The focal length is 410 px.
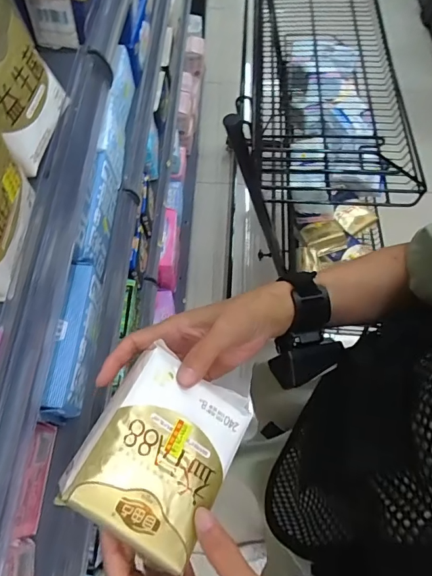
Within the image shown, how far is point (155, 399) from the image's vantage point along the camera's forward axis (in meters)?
0.289

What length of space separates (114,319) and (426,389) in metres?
0.566

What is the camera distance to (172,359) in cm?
31.3

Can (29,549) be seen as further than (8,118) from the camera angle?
Yes

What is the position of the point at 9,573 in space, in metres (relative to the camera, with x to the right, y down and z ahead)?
(-0.177, 0.239, 0.378)

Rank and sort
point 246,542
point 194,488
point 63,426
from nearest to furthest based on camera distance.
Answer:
point 194,488 → point 63,426 → point 246,542

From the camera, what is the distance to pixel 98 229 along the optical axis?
49.2 centimetres

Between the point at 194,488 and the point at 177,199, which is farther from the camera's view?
the point at 177,199

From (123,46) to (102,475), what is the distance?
580 mm

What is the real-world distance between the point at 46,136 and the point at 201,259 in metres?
1.196

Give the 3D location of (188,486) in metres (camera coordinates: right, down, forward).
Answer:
(-0.019, 0.125, 0.285)

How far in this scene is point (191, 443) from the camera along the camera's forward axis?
291 millimetres

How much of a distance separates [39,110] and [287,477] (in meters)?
0.423

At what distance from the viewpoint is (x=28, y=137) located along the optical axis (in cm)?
28.9

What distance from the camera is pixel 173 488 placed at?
0.280m

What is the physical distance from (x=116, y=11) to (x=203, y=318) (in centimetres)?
43.8

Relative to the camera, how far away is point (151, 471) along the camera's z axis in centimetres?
27.6

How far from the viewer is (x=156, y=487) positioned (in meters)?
0.276

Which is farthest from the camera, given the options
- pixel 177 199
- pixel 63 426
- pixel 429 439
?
pixel 177 199

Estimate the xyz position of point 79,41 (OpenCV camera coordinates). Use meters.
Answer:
(-0.134, -0.241, 0.361)

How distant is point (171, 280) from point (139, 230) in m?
0.352

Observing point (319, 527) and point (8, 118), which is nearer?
point (8, 118)

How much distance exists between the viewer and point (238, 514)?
3.879 feet
